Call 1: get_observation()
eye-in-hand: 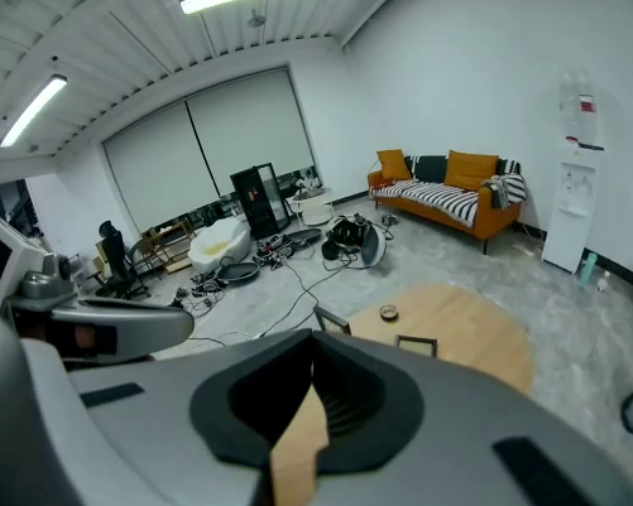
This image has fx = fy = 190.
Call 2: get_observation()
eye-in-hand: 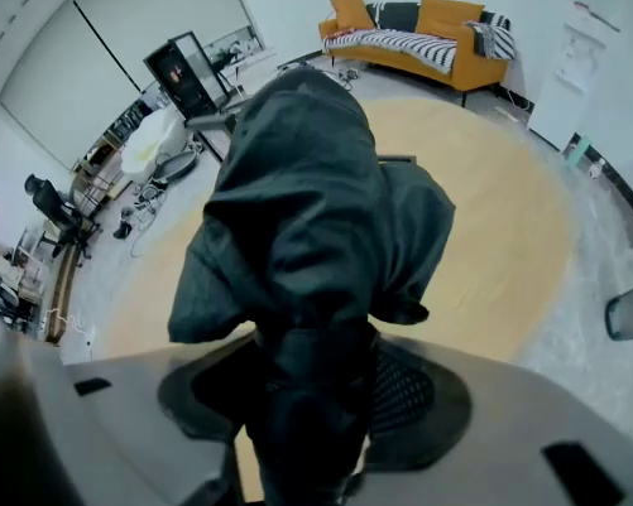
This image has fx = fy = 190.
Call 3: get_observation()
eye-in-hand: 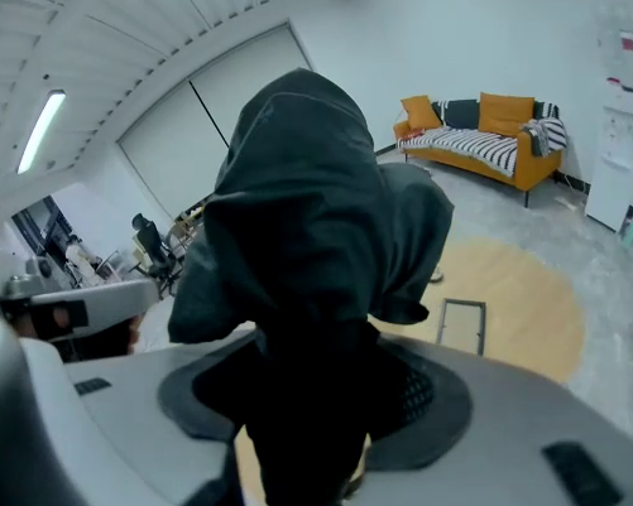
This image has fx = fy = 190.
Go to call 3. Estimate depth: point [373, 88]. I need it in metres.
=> It's 2.19 m away.
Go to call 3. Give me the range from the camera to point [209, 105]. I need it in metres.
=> 2.18 m from the camera.
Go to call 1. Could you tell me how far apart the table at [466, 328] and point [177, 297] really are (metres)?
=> approx 2.40 m
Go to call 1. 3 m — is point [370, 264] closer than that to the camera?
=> Yes
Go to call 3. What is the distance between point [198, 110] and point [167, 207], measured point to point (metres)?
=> Roughly 1.81 m.
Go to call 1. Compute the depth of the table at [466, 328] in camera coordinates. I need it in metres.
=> Maybe 0.44 m.
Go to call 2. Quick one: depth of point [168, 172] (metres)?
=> Roughly 1.34 m.
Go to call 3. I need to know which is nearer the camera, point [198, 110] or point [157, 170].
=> Should be point [198, 110].
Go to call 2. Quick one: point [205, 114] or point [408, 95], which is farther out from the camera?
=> Point [205, 114] is more distant.
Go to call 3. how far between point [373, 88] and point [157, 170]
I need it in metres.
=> Best guess: 3.72 m.
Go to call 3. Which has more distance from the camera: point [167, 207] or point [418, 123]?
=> Point [167, 207] lies farther out.
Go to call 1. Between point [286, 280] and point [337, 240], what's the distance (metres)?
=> My estimate is 0.62 m.
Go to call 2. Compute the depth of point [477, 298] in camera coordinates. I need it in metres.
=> The depth is 0.17 m.
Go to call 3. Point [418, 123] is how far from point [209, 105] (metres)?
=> Straight line: 2.94 m.
